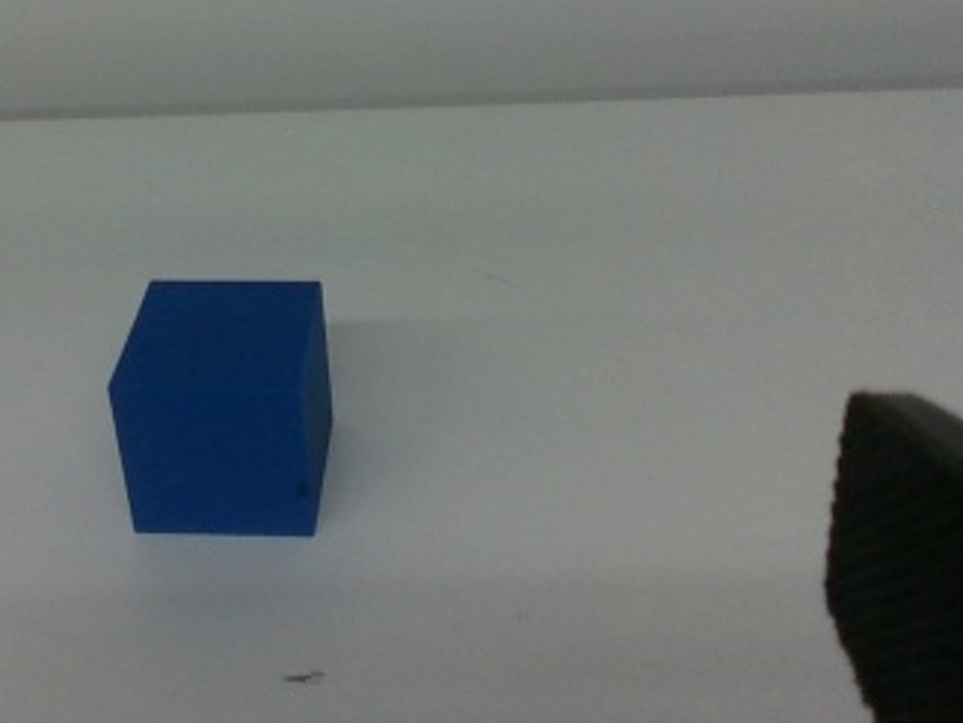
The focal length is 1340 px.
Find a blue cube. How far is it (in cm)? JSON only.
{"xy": [220, 380], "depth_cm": 33.8}
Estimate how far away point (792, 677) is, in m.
0.315
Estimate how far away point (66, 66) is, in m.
0.659
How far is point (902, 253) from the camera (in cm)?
47.0
